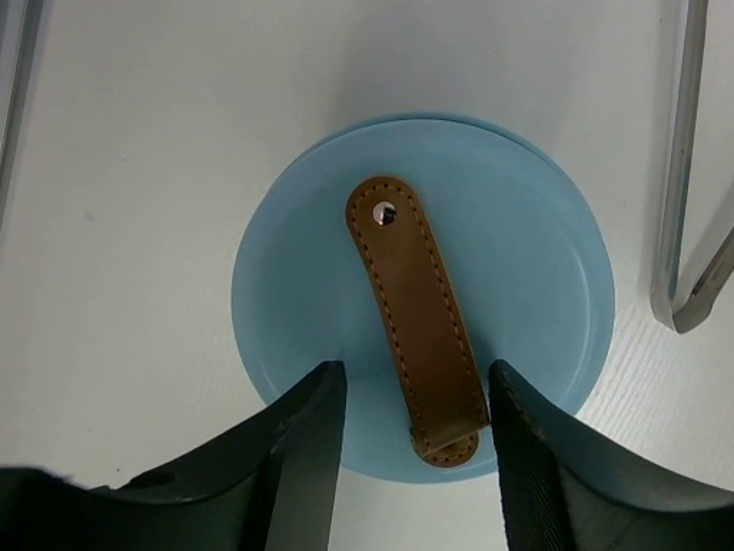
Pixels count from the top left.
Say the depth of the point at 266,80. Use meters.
Close to 0.30 m.

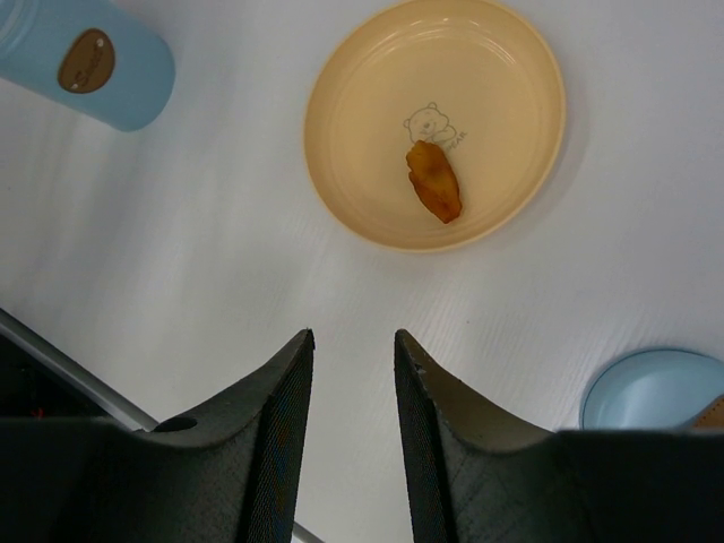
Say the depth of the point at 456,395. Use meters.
Close to 0.09 m.

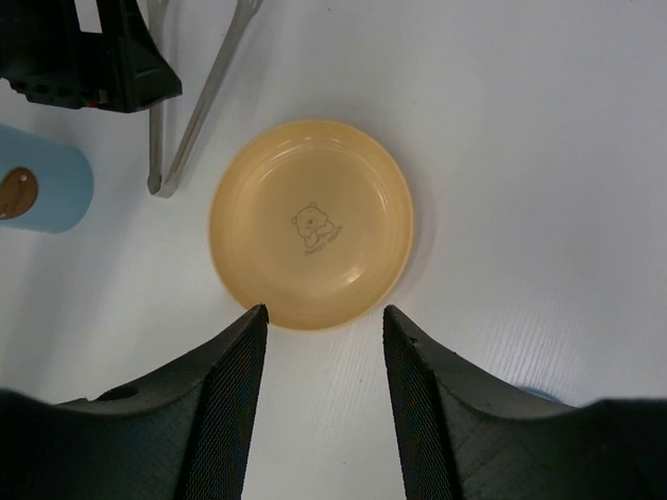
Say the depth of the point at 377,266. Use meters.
Close to 0.38 m.

